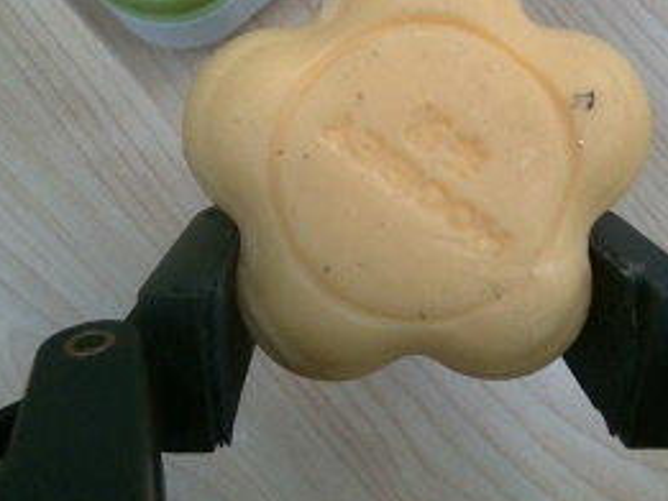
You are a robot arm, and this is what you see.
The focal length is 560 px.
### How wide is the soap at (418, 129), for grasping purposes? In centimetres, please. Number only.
6.1

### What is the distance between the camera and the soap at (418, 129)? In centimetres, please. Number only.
6.8

